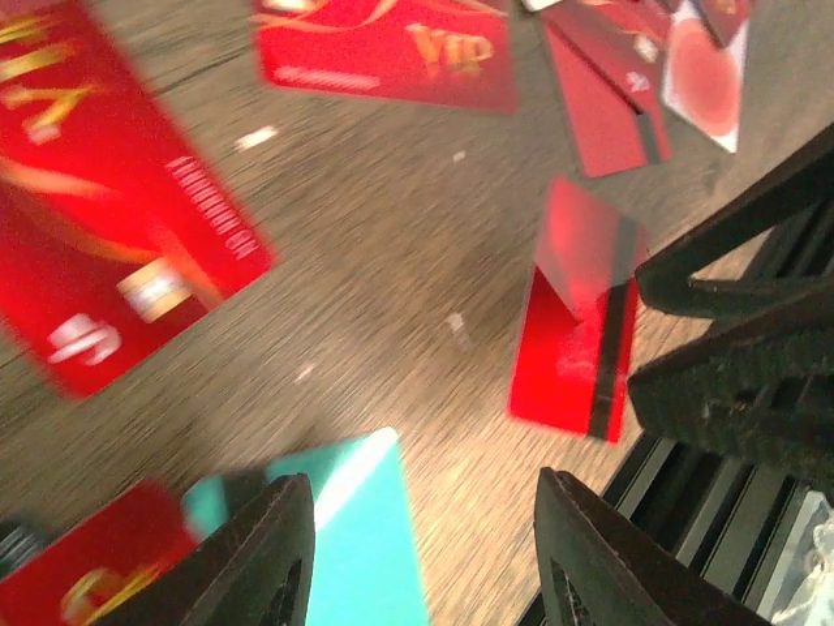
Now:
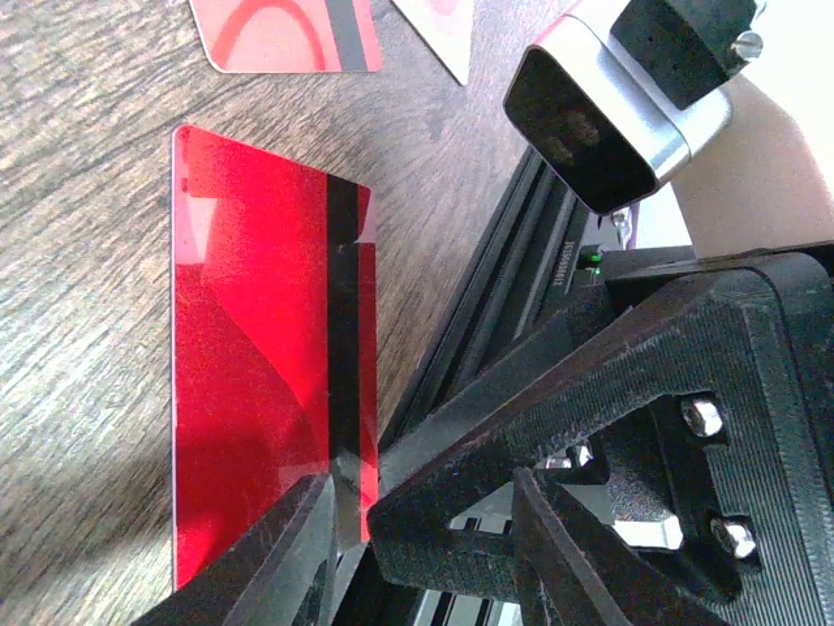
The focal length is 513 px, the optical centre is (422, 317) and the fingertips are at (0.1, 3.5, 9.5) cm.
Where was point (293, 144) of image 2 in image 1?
[622, 207]
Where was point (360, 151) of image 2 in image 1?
[657, 208]
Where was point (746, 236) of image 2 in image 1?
out of view
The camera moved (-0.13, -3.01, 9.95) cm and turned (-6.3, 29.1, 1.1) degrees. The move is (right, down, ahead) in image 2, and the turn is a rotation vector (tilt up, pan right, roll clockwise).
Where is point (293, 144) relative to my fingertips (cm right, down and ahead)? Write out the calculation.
Same point in image 1: (622, 207)
Lens distortion: small
Corrected for the turn = (622, 207) rotated by (6.3, -29.1, -1.1) degrees = (351, 153)
Parallax in x = 351 − 293 = 58 px
Pixels from centre = 351 − 422 = -71 px
Depth = (focal length × move right − pixels from centre × move ahead) ÷ parallax = (513 × (-0.13) − (-71) × 9.95) ÷ 58 = (-66.69 − (-706.45)) ÷ 58 = 639.76 ÷ 58 = 11.0 cm
Right of the camera = (x − centre x) × depth ÷ focal length = (293 − 422) × 11.0 ÷ 513 = -2.8 cm
Down from the camera = (y − centre y) × depth ÷ focal length = (144 − 317) × 11.0 ÷ 513 = -3.7 cm
From the fingertips = (right, down, depth) − fingertips = (-2.8, -3.7, 11.0) − (0.1, 3.5, 9.5) = (-2.9, -7.2, 1.5) cm
Between the fingers? no
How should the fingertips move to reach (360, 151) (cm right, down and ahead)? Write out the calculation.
Same point in image 1: (657, 208)
Lens distortion: small, but the shift is too small to rely on once the turn is undone
Depth by eye ≈ 12.5 cm
Right of the camera = (x − centre x) × depth ÷ focal length = (360 − 422) × 12.5 ÷ 513 = -1.5 cm
Down from the camera = (y − centre y) × depth ÷ focal length = (151 − 317) × 12.5 ÷ 513 = -4.0 cm
From the fingertips = (right, down, depth) − fingertips = (-1.5, -4.0, 12.5) − (0.1, 3.5, 9.5) = (-1.6, -7.5, 3.0) cm
Between the fingers? no
